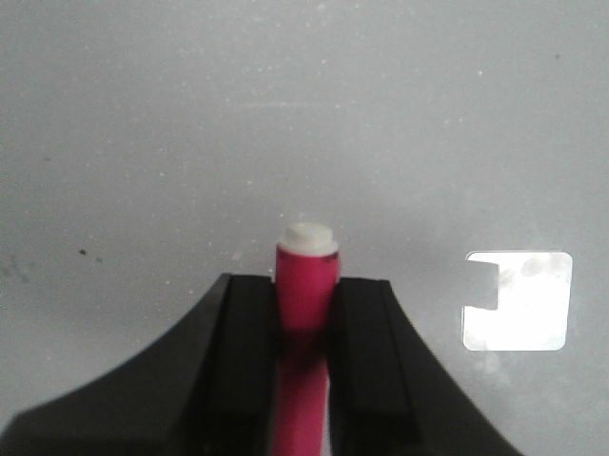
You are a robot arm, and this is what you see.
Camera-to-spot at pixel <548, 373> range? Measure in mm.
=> I'd estimate 130 mm.
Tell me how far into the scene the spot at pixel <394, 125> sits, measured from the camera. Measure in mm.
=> Around 120 mm.
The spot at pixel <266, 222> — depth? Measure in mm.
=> Depth: 124 mm.
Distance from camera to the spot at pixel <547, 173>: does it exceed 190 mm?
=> No.
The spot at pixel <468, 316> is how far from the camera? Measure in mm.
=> I'd say 128 mm.
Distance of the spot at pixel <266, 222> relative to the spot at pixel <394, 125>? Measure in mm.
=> It's about 42 mm.
